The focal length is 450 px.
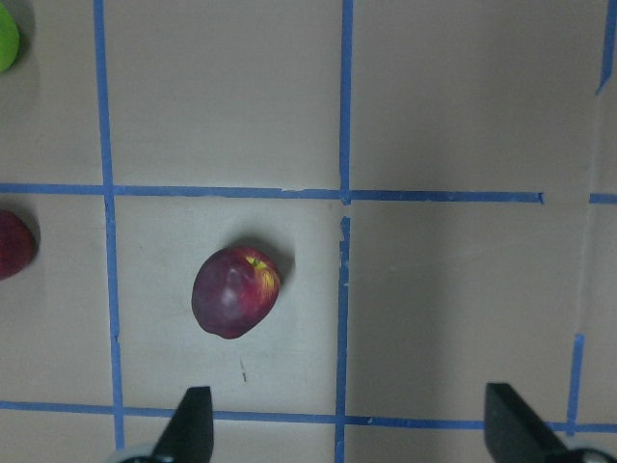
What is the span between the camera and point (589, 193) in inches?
17.04

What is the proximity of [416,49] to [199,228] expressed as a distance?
0.902 feet

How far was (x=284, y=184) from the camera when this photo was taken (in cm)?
44.6

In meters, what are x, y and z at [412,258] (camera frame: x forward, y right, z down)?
(0.450, 0.102, 0.025)

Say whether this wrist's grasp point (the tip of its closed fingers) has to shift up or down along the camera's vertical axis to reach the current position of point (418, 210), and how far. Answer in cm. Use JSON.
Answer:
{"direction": "up", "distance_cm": 8.0}

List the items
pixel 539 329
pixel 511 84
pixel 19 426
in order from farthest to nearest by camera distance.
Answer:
pixel 19 426
pixel 539 329
pixel 511 84

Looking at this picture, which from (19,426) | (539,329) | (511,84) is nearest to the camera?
(511,84)

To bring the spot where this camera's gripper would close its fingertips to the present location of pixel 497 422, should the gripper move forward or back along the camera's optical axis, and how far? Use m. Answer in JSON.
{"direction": "back", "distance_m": 0.026}

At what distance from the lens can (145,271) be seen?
466 mm

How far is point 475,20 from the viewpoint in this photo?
0.417 meters

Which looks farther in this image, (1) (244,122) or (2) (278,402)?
(2) (278,402)

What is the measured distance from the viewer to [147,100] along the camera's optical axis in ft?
1.445

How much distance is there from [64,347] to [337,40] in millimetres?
426

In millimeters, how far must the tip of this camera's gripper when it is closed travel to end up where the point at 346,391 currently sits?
332

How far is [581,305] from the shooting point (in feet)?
1.470

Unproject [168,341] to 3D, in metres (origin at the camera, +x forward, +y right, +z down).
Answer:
(0.475, -0.152, 0.115)

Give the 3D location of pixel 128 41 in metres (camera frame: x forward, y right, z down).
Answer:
(0.433, -0.177, -0.186)

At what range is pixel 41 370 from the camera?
1.593ft

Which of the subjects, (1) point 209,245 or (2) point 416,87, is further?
(1) point 209,245

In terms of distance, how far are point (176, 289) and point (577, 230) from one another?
1.337 feet

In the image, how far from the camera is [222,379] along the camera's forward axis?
18.82 inches

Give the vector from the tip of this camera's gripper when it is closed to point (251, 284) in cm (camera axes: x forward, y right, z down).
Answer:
(24.1, -6.6, -1.2)

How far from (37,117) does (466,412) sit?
1.751 feet

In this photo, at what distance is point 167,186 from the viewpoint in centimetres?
45.2

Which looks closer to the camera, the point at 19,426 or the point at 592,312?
the point at 592,312

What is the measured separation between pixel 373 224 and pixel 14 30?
38.8cm

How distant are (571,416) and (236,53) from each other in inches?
19.72
